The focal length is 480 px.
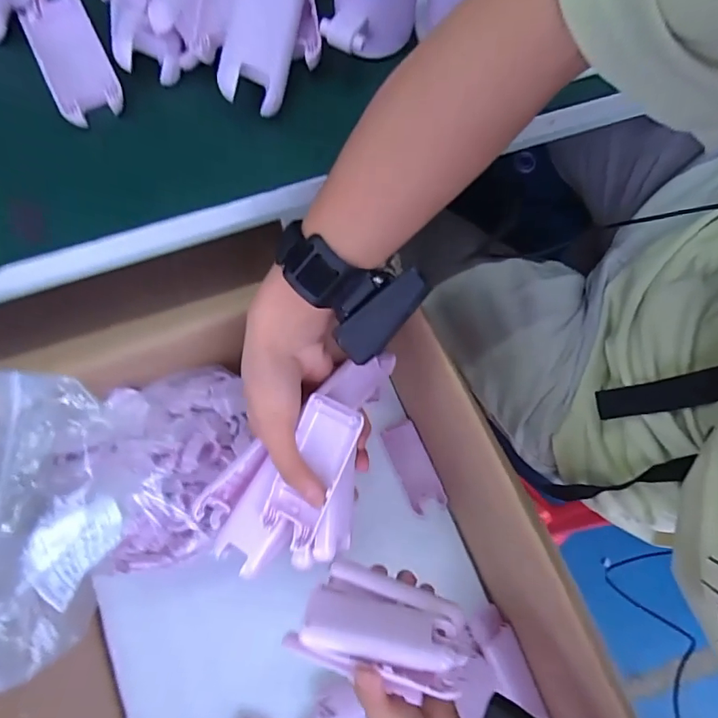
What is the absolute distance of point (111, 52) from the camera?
34.1cm

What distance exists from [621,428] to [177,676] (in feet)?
1.62

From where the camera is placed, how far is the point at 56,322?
39.3cm

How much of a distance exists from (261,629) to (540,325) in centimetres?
42.1

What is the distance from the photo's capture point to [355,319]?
1.042ft

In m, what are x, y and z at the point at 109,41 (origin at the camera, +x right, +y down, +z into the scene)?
(-0.169, -0.213, 0.343)

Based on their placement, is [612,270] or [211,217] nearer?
[211,217]

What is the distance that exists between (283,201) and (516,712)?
0.40 m

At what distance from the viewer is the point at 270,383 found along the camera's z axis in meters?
0.31

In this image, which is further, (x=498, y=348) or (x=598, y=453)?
(x=498, y=348)

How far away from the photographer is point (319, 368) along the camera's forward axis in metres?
0.36

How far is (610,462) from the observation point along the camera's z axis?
43.1 cm

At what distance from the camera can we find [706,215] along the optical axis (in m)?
0.41

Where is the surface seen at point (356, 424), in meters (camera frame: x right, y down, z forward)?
(-0.002, 0.046, 0.327)

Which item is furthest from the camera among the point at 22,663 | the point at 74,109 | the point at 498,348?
the point at 498,348

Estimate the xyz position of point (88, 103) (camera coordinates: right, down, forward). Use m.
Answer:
(-0.185, -0.173, 0.341)

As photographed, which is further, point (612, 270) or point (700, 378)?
point (612, 270)

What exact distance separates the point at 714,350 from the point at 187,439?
41.8cm

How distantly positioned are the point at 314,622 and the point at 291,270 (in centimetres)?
23.3

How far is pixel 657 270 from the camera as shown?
0.41 metres

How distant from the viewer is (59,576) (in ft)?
1.00

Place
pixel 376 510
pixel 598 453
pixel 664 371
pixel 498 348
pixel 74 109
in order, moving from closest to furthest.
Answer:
pixel 74 109 → pixel 664 371 → pixel 598 453 → pixel 498 348 → pixel 376 510

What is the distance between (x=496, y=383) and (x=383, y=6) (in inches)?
12.59
